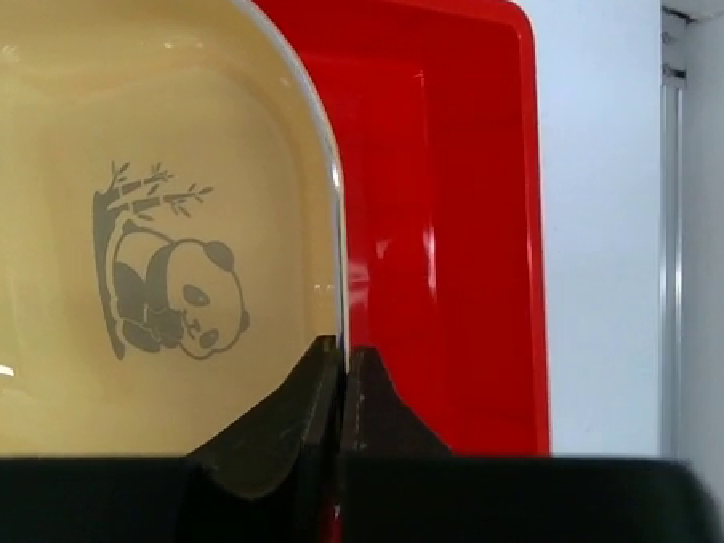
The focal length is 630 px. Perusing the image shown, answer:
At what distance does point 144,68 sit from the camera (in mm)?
163

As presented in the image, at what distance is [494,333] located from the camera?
372 millimetres

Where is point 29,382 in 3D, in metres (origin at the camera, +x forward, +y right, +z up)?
(0.180, -0.095, -0.032)

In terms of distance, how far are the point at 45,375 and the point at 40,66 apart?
0.085 meters

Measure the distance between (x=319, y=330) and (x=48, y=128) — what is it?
0.094m

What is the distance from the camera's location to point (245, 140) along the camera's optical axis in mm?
158

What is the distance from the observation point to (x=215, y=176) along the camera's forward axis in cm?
16.1

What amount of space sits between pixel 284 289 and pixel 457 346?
0.831 ft

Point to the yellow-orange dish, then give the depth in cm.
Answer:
(68,215), 17.5 cm

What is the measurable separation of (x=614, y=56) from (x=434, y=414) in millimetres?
337

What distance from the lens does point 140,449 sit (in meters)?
0.177

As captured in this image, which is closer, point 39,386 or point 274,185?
point 274,185

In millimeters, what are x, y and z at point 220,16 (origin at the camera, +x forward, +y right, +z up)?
(148, -33, 60)

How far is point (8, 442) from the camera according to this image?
0.178 metres

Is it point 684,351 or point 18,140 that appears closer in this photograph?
point 18,140

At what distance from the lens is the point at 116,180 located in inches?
6.67

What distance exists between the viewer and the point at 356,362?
0.409ft

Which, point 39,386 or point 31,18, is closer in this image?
point 31,18
